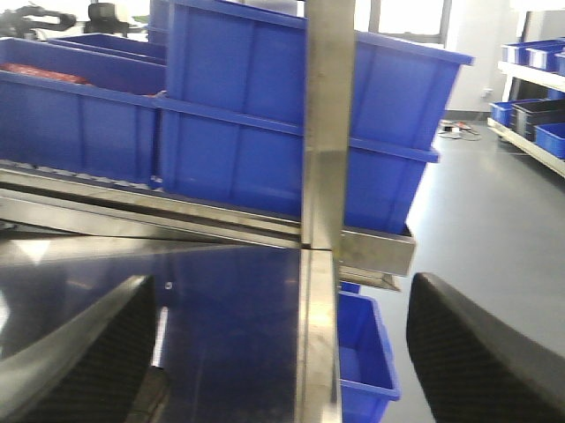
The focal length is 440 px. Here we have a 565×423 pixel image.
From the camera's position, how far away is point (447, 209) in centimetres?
292.2

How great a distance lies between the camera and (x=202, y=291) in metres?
0.593

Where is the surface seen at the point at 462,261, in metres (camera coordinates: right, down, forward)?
(0.938, 0.338, 2.301)

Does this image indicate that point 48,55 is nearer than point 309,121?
No

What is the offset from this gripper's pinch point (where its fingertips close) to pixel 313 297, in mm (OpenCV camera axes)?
(42, 105, 465)

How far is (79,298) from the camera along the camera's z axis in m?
0.568

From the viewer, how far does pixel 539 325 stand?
72.21 inches

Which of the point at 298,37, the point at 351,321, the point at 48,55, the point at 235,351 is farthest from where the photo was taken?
the point at 351,321

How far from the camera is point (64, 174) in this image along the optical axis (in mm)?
827

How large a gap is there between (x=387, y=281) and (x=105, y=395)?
762mm

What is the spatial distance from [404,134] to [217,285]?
0.387m

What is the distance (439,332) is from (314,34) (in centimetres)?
54.7

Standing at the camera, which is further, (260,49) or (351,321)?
(351,321)

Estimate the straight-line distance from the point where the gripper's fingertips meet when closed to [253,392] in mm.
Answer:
357

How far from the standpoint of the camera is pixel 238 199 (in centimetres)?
79.2

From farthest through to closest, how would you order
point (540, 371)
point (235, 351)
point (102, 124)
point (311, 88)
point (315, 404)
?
point (102, 124), point (311, 88), point (235, 351), point (315, 404), point (540, 371)

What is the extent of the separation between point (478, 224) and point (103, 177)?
8.002ft

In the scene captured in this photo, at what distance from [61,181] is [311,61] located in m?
0.465

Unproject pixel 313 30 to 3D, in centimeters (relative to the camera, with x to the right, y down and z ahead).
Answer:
(4.2, -22.2, 58.7)

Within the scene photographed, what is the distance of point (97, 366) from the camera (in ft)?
0.278

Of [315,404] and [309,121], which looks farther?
[309,121]

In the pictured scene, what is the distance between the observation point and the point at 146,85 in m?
1.078

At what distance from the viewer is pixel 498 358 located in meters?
0.079

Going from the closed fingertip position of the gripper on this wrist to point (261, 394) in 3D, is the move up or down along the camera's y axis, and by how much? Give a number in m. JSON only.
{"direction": "down", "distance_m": 0.165}

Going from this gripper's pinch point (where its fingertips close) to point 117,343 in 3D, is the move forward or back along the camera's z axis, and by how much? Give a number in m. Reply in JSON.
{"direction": "back", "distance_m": 0.026}

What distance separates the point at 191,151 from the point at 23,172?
0.283 metres

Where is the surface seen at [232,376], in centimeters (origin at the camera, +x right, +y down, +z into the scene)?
(-5.1, 18.6, 45.5)
